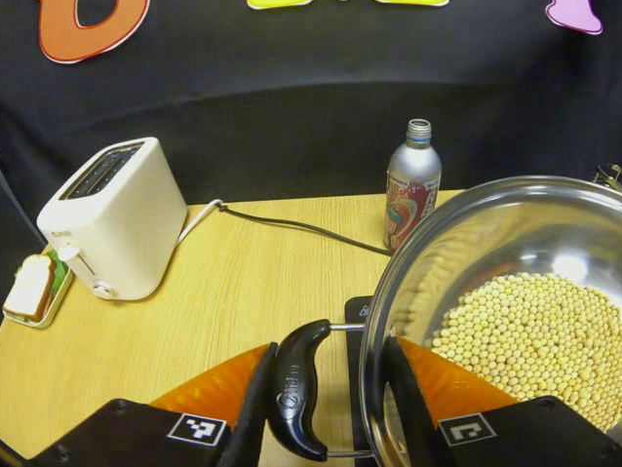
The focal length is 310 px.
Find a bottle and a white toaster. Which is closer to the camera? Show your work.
Bottle: pixel (415, 158), depth: about 30.5 cm
White toaster: pixel (112, 214), depth: about 27.0 cm
Depths: 27.0 < 30.5
Closer to the camera: white toaster
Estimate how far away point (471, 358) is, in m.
0.175
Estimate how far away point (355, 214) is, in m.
0.462
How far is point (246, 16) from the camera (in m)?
0.395
